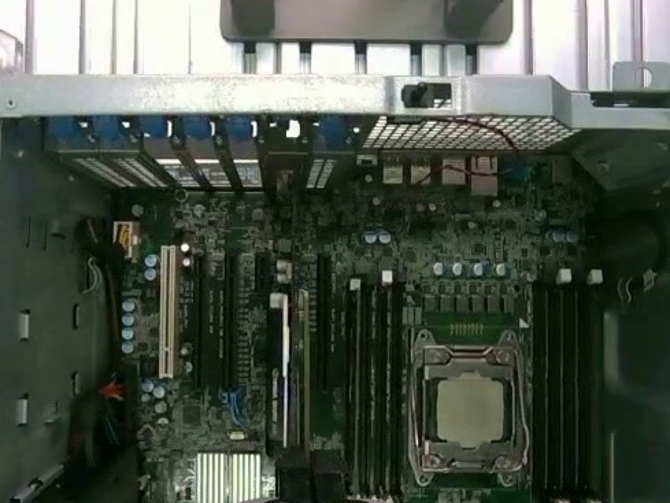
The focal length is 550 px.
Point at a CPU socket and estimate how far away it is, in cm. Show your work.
Pixel: (469, 428)
Opposite edges: (464, 345), (470, 471)
Size in pixels = sqrt((470 - 464)^2 + (471 - 345)^2) = 126 px
Real size: about 8.2 cm
Distance from the camera = focal length * real size / size in pixels = 550 * 8.2 / 126 = 35.8 cm
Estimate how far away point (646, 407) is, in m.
0.318
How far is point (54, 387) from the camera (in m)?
0.278
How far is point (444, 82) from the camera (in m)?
0.216
